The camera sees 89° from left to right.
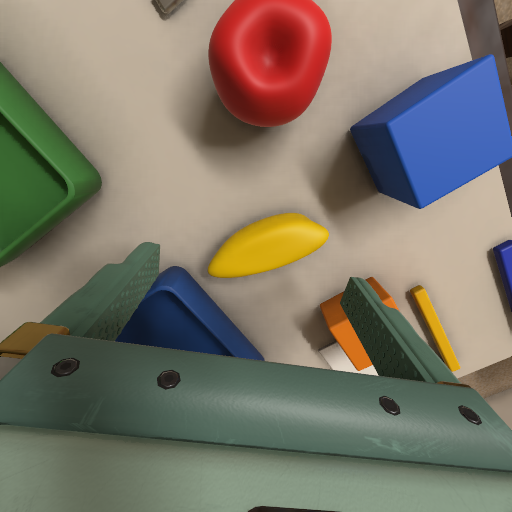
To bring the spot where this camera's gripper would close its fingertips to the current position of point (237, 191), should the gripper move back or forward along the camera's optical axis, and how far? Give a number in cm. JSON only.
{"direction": "forward", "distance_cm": 2.8}

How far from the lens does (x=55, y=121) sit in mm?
160

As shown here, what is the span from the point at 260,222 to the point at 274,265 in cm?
3.1

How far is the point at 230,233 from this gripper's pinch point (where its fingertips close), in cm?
5.4

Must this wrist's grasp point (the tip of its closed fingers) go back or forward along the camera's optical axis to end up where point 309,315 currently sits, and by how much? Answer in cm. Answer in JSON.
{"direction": "forward", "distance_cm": 7.5}

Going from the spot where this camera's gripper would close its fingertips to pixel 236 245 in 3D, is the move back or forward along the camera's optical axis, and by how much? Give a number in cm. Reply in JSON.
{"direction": "forward", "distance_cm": 2.1}

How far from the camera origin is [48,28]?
0.465ft

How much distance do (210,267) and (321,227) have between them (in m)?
0.081

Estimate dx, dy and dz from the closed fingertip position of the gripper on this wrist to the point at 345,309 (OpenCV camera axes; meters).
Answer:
(0.053, 0.020, 0.000)

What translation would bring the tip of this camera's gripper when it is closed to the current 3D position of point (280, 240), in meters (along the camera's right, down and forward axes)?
(0.016, -0.022, 0.016)

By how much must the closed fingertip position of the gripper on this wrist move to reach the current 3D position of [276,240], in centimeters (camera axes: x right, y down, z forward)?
(1.4, -2.2, 1.6)

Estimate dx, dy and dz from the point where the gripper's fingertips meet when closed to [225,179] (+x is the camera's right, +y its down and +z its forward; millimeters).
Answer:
(-21, -64, 25)

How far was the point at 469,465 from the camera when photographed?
0.170 ft

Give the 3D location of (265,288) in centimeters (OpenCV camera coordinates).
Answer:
(0.8, 2.7, 21.4)

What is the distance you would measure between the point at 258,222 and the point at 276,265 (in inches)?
1.26

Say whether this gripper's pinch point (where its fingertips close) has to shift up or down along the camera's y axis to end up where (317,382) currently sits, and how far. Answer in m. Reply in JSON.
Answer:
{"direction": "down", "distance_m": 0.019}

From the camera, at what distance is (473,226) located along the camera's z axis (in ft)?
0.640

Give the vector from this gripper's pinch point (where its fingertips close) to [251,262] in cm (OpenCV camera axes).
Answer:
(-0.3, -0.7, 2.4)

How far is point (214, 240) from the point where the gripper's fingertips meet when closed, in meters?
0.058

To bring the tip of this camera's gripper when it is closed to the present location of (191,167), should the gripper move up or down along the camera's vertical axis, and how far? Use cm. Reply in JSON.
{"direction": "up", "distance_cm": 7.1}
